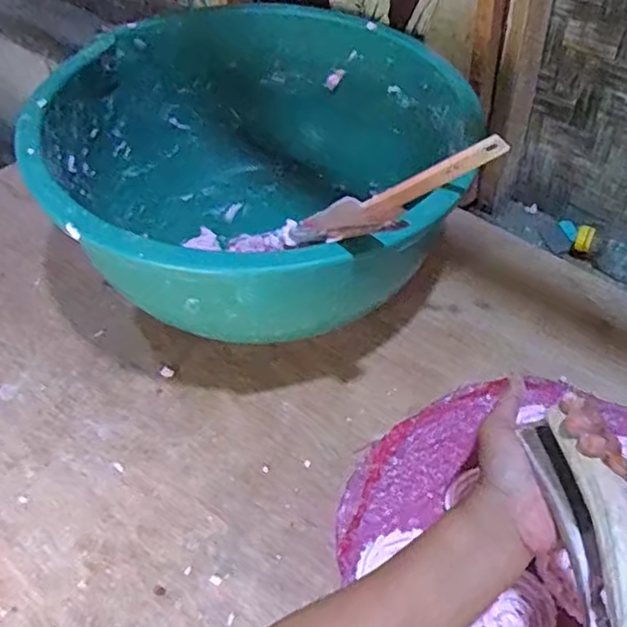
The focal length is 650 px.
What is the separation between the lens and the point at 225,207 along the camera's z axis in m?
0.855

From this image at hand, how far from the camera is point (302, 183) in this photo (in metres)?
0.891

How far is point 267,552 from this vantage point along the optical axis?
0.548m

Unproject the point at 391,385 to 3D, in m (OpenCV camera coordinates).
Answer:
(0.080, 0.072, 0.657)

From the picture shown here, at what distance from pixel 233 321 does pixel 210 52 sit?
42.8 cm

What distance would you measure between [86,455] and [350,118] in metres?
0.511

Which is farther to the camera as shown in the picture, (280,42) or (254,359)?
(280,42)

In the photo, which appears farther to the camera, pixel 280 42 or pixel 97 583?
pixel 280 42

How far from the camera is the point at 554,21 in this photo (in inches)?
30.58

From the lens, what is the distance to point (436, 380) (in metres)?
0.657

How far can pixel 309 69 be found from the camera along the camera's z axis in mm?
833

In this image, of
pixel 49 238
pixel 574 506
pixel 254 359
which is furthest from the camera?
pixel 49 238

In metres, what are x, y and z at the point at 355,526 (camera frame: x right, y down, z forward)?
(0.037, 0.178, 0.555)

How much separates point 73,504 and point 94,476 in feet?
0.089

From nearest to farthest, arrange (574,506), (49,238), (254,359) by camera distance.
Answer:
(574,506), (254,359), (49,238)

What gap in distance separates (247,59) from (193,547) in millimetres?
594

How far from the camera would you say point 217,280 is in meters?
0.514

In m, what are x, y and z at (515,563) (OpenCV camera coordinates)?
(0.132, 0.161, 0.418)

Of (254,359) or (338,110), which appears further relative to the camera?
(338,110)

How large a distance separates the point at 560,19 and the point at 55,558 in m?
0.793

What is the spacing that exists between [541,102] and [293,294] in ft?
1.768

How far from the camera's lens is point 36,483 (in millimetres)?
599

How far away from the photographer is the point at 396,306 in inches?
28.49
